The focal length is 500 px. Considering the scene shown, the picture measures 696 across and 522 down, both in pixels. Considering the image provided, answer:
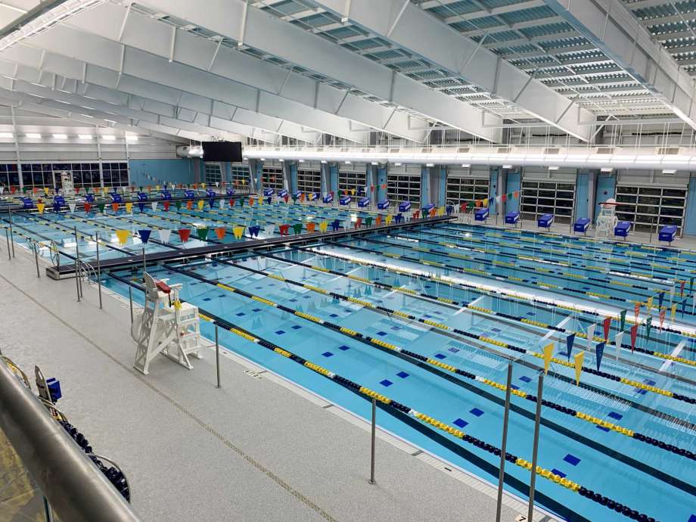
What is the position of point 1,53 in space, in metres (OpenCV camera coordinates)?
(-9.55, -5.73, 13.90)

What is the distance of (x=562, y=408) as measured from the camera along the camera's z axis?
19.3ft

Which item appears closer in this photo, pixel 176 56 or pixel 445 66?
pixel 445 66

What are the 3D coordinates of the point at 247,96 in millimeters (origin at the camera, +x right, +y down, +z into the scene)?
(-3350, -5458, 16703)

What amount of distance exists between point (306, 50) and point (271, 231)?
5568mm

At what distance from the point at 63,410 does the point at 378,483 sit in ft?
10.1

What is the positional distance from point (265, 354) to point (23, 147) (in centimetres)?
3264

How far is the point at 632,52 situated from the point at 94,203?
23487 millimetres

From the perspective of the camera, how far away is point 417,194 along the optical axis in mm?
26031

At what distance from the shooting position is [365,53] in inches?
464

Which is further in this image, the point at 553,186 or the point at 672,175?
the point at 553,186

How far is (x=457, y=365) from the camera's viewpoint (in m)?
7.00

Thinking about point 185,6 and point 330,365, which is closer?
point 330,365

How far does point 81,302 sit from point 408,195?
20.1m

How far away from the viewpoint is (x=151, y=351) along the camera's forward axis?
5.66m

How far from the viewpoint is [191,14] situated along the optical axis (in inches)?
342

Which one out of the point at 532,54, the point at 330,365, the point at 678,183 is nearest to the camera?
the point at 330,365

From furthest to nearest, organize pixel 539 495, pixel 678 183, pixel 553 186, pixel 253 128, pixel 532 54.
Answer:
pixel 253 128 > pixel 553 186 > pixel 678 183 > pixel 532 54 > pixel 539 495

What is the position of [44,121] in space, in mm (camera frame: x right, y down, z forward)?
(-19774, -9087, 32781)

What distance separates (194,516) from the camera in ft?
11.2

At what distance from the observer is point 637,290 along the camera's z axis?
36.1 feet

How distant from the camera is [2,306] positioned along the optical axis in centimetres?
784

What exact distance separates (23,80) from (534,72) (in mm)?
17687
